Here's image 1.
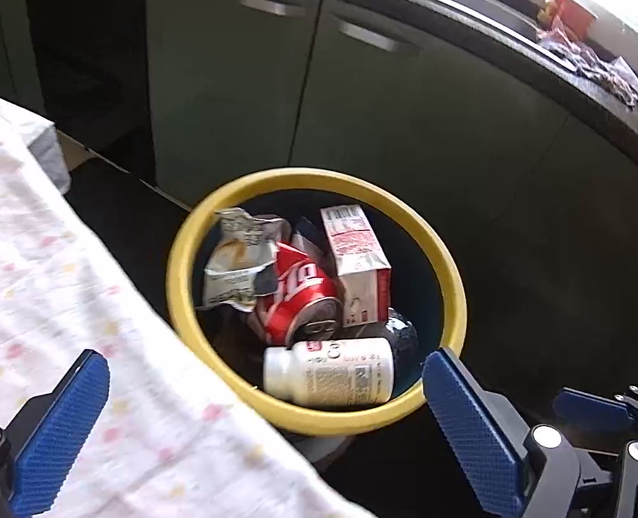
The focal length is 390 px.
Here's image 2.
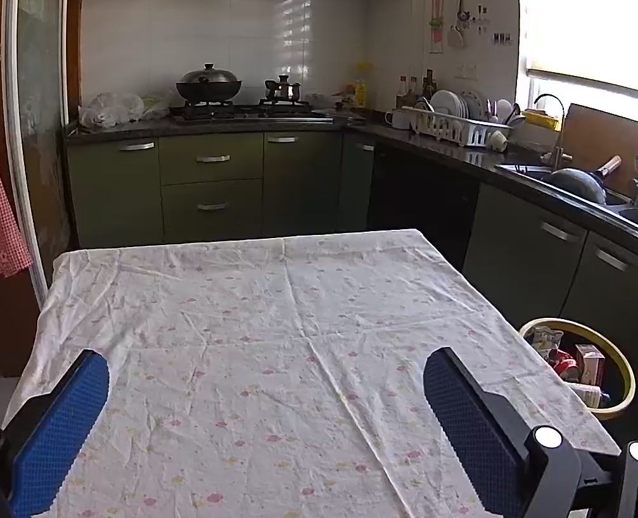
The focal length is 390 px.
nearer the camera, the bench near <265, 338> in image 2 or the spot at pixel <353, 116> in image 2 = bench near <265, 338> in image 2
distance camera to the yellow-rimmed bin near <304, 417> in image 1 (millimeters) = 220
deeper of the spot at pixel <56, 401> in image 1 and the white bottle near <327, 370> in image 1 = white bottle near <327, 370> in image 1
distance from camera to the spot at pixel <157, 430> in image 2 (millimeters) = 294
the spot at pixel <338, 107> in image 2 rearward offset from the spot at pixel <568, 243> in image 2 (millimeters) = 1156
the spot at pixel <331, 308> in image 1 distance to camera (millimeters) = 282
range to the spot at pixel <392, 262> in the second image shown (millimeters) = 629
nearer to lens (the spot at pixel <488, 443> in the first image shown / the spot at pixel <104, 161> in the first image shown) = spot at pixel <488, 443> in the first image shown
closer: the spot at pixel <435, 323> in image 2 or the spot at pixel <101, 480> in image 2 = spot at pixel <101, 480> in image 2
